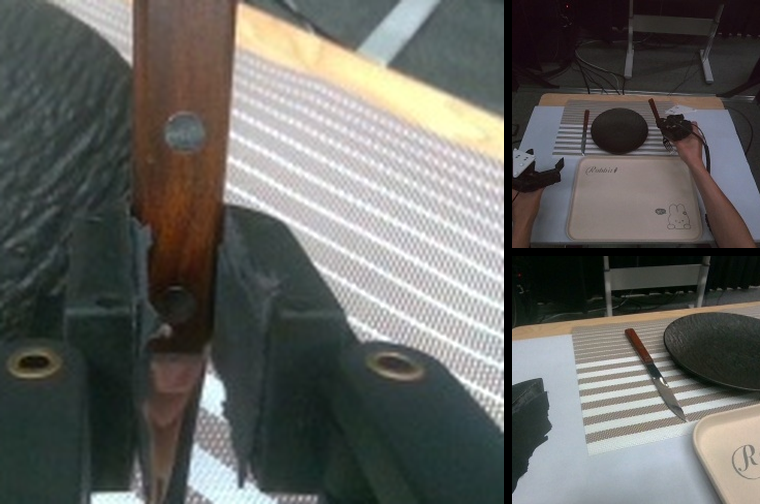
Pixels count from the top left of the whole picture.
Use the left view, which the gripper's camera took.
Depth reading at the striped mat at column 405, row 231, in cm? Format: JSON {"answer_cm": 26.8}
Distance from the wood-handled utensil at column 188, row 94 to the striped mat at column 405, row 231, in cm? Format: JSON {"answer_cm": 19.9}
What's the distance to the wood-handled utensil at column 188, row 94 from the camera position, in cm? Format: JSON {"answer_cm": 8.0}
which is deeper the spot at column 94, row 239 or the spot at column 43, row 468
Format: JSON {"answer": "spot at column 94, row 239"}
